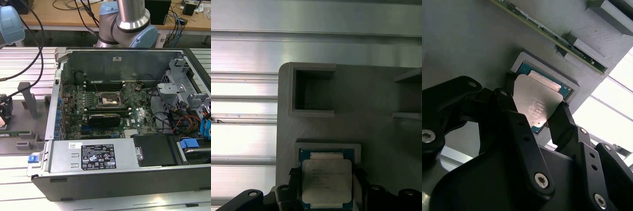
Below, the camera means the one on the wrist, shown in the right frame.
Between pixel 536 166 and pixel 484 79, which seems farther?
pixel 484 79

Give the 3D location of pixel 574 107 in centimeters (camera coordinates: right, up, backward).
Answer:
(4.4, -0.1, -16.6)

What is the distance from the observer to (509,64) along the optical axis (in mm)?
146

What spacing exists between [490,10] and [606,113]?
0.472 feet

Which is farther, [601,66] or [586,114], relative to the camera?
[586,114]

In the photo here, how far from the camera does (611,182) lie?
0.094 metres

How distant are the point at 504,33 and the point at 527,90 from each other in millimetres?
48

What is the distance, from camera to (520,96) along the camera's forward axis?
0.449 feet

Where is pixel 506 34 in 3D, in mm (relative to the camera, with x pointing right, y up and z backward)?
(-17, 55, -134)

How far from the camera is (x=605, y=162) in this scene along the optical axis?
0.338 ft

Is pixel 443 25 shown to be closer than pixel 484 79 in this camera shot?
Yes

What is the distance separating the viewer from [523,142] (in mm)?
77

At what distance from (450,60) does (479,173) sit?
0.113 m

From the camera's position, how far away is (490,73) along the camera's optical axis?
150 millimetres

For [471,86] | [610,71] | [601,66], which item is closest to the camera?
[471,86]

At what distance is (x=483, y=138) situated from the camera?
10.2cm

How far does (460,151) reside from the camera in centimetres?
19.6

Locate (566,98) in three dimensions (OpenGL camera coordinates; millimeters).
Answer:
(34, 6, -150)

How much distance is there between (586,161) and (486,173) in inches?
1.91

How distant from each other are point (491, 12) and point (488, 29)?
0.012 m

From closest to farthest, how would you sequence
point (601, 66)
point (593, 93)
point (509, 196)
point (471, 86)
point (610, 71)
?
point (509, 196)
point (471, 86)
point (601, 66)
point (610, 71)
point (593, 93)

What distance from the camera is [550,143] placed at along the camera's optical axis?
0.188 m

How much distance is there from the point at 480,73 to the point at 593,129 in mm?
130
